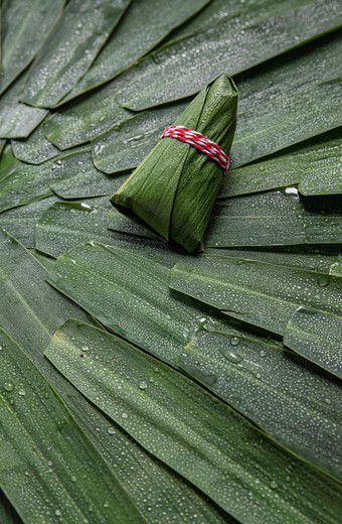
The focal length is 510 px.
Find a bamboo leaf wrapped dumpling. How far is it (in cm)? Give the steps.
Pixel: (183, 170)
Opposite edges: (153, 231), (229, 80)
Apparent size = sqrt((229 - 153)**2 + (231 - 80)**2) = 169 px
True size ~ 8.9 cm
Depth = focal length * true size / apparent size = 510 * 8.9 / 169 = 26.9 cm
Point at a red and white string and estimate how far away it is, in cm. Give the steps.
Pixel: (198, 144)
Opposite edges: (168, 126), (228, 161)
Apparent size = sqrt((228 - 168)**2 + (161 - 126)**2) = 69 px
True size ~ 3.7 cm
Depth = focal length * true size / apparent size = 510 * 3.7 / 69 = 27.3 cm
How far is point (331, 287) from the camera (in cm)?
24.4
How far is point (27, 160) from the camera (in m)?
0.32
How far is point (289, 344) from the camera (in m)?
0.23
